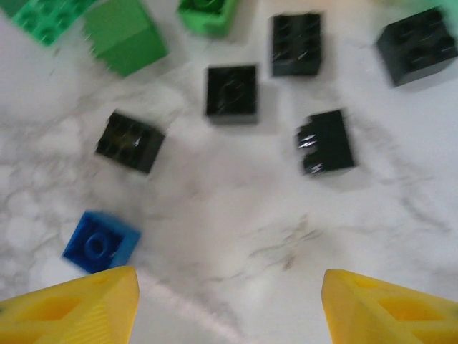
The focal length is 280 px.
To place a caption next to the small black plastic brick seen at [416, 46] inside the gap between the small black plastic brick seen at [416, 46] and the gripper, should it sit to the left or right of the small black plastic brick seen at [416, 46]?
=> Left
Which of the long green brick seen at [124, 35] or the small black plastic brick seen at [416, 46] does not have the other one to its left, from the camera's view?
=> The long green brick
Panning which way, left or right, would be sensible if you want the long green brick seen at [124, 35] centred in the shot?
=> Left
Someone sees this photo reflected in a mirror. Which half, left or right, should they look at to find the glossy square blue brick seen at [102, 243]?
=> Right
